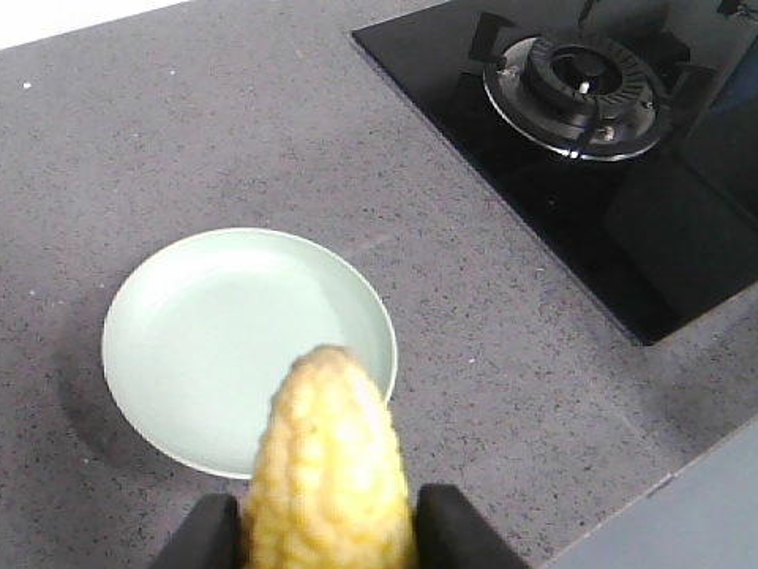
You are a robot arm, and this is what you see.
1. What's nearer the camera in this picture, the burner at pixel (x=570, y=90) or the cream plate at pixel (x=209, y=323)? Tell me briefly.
Closer: the cream plate
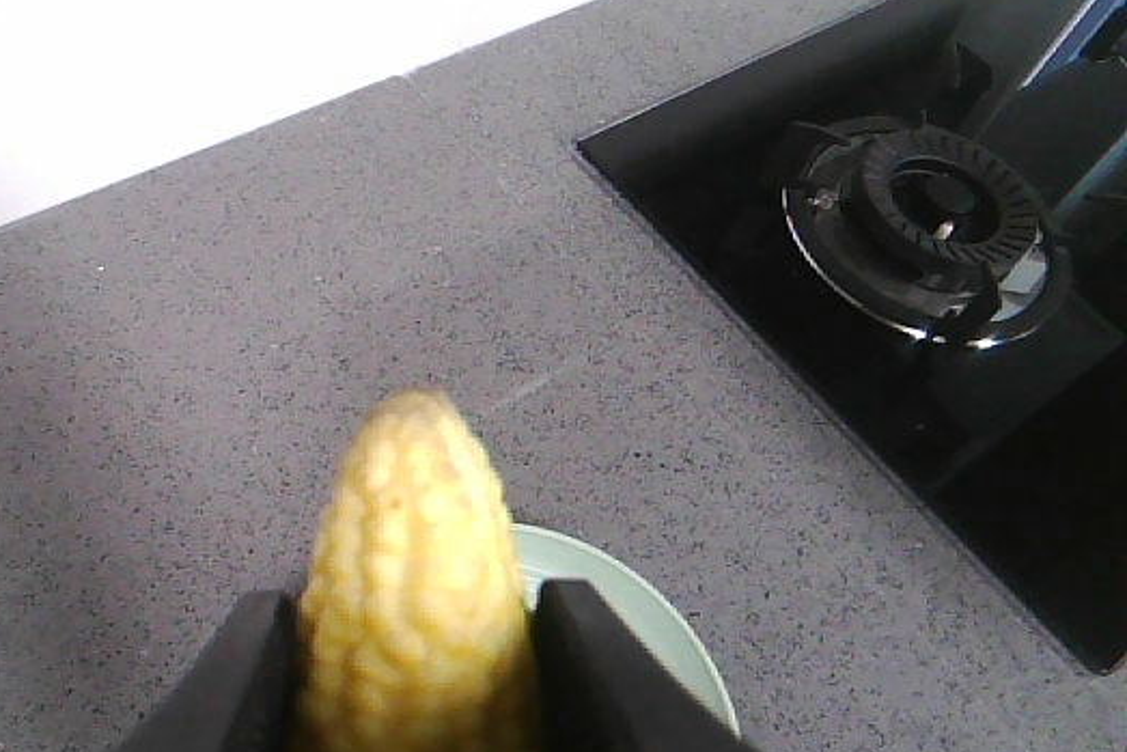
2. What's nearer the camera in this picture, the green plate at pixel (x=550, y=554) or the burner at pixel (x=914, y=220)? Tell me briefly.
Closer: the green plate
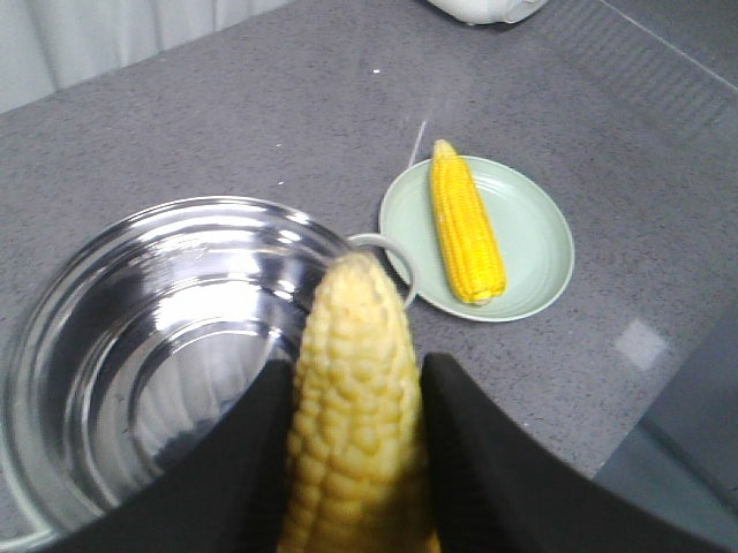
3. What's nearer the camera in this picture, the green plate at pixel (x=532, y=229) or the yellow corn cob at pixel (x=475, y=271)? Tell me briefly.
Closer: the yellow corn cob
